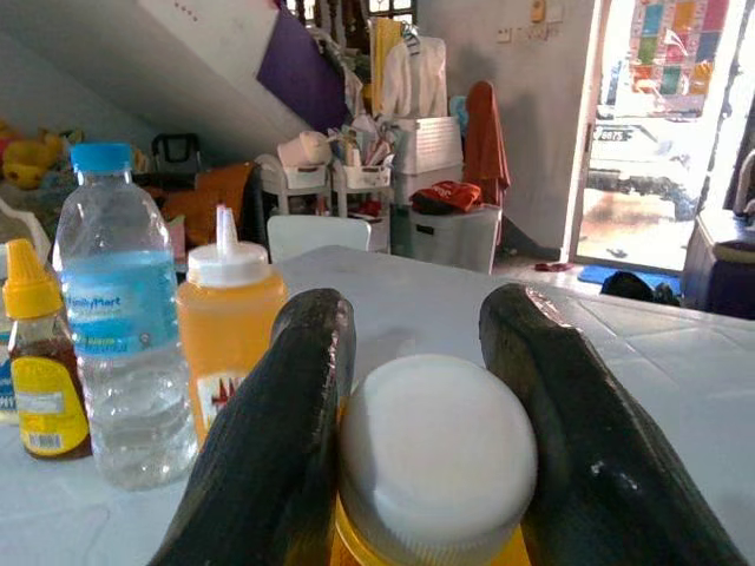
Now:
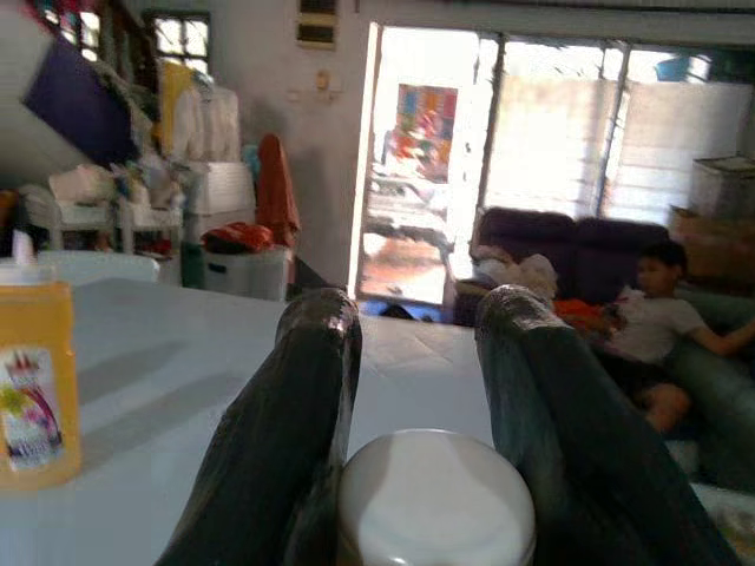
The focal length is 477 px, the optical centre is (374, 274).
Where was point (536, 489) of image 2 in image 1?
on the gripper
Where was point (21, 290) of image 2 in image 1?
[223, 294]
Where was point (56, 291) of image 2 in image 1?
[264, 295]
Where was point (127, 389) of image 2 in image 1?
hidden
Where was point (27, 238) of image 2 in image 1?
[230, 220]
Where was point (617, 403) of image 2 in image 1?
on the gripper
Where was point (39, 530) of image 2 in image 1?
out of view
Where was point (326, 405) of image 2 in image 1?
on the gripper
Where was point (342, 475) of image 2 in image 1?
on the gripper
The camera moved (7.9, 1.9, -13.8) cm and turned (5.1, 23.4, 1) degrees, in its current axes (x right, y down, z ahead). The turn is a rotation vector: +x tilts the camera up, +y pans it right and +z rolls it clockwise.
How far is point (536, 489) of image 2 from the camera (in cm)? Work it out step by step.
Match in image 1: it moves with the camera, so can't triangulate
Depth ~ 6.3 cm
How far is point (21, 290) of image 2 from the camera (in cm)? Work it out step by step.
Match in image 1: (223, 294)
Lens distortion: small
With the camera's turn undone = (223, 294) rotated by (-5.1, -23.4, -1) degrees = (-42, 354)
Parallax in y = 354 - 290 = 64 px
Pixels from centre = 354 - 274 = 80 px
Depth = (focal length * move down - pixels from centre * move ahead) / parallax = (477 * 1.9 - 80 * (-13.8)) / 64 = (906.3 - (-1104)) / 64 = 2010.3 / 64 = 31.4 cm
